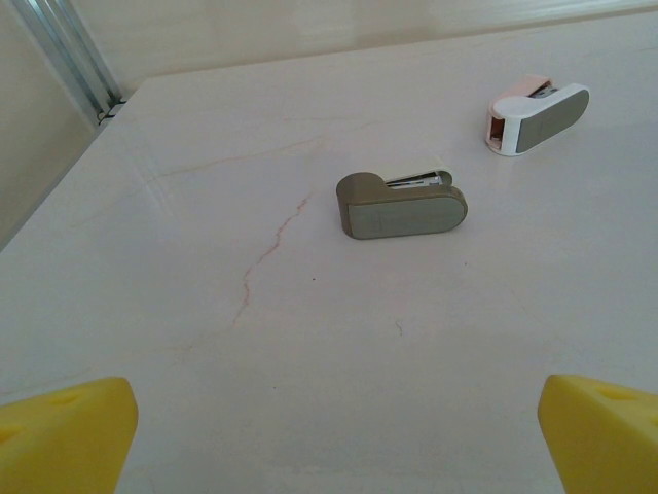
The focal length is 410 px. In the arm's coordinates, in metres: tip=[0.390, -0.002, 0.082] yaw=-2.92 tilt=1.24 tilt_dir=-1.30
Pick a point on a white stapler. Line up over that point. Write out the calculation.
White stapler: pixel (537, 115)
Spot straight below the gripper: (362, 484)
Offset right in the picture ~ 0.115 m
Offset up in the picture ~ 0.180 m
Picture right, in the arm's axes = (cos(yaw), sin(yaw)) = (cos(-2.92), sin(-2.92)) = (-0.976, -0.220)
Picture up, in the arm's axes = (-sin(yaw), cos(yaw)) = (0.220, -0.976)
Move = offset right * picture right + offset up * picture up = 0.115 * (-0.976, -0.220) + 0.180 * (0.220, -0.976) = (-0.073, -0.201) m
New position = tip + move = (0.390, -0.002) + (-0.073, -0.201) = (0.317, -0.203) m
Length of the move = sqrt((-0.073)**2 + (-0.201)**2) = 0.214 m
Already lined up (within 0.02 m)? 0.214 >= 0.02, so no
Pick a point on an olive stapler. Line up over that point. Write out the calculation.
Olive stapler: pixel (401, 206)
Spot straight below the gripper: (362, 484)
Offset right in the picture ~ 0.029 m
Offset up in the picture ~ 0.119 m
Picture right, in the arm's axes = (cos(yaw), sin(yaw)) = (cos(-2.92), sin(-2.92)) = (-0.976, -0.220)
Picture up, in the arm's axes = (-sin(yaw), cos(yaw)) = (0.220, -0.976)
Move = offset right * picture right + offset up * picture up = 0.029 * (-0.976, -0.220) + 0.119 * (0.220, -0.976) = (-0.002, -0.123) m
New position = tip + move = (0.390, -0.002) + (-0.002, -0.123) = (0.388, -0.125) m
Length of the move = sqrt((-0.002)**2 + (-0.123)**2) = 0.123 m
Already lined up (within 0.02 m)? 0.123 >= 0.02, so no
